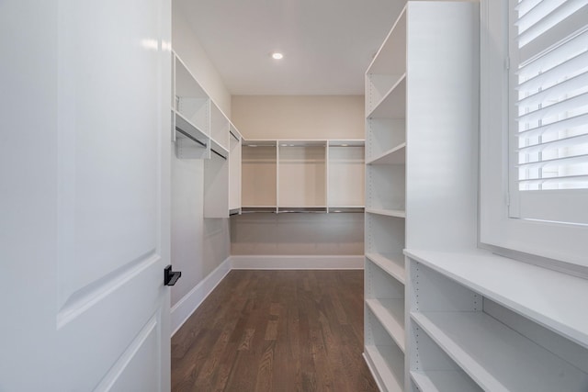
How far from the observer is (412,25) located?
133 cm

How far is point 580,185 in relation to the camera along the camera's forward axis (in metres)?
0.89

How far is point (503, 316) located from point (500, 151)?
0.69 meters

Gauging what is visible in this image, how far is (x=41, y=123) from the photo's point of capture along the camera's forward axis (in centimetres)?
43

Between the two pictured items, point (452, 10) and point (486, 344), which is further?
point (452, 10)

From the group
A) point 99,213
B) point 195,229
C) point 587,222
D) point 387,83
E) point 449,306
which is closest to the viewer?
point 99,213

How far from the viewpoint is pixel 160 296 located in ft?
3.07

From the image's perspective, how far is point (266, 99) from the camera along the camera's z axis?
4344 millimetres

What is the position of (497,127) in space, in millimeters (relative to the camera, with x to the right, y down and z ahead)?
(869, -294, 1187)

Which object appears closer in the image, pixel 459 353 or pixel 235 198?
pixel 459 353

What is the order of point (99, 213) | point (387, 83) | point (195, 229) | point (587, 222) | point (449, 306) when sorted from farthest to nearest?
1. point (195, 229)
2. point (387, 83)
3. point (449, 306)
4. point (587, 222)
5. point (99, 213)

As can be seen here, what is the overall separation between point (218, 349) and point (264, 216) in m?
2.45

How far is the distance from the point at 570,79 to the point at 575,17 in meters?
0.20

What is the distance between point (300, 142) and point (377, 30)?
1.75 m

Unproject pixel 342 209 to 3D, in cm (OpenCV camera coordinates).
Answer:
(72, 20, 412)

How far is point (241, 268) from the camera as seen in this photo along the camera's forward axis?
4.31m

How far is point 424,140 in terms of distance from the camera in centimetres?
132

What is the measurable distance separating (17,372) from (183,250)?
7.29 feet

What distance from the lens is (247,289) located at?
3.39 m

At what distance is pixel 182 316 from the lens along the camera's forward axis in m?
2.46

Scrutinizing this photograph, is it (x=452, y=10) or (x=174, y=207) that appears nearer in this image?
(x=452, y=10)

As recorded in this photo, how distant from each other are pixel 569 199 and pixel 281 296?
272 centimetres

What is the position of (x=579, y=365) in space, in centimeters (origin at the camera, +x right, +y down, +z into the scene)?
(87, 52, 85)
